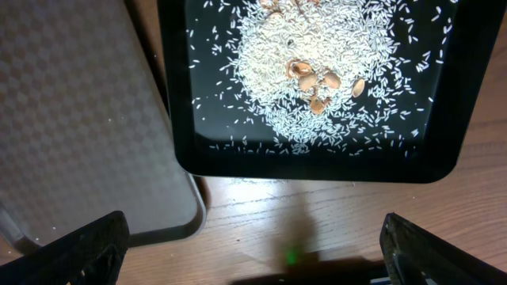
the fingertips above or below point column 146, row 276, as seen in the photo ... above
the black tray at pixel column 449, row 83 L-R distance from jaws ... 7 inches right
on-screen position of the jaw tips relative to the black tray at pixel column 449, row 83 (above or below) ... below
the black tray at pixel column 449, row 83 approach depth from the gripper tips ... 7 inches
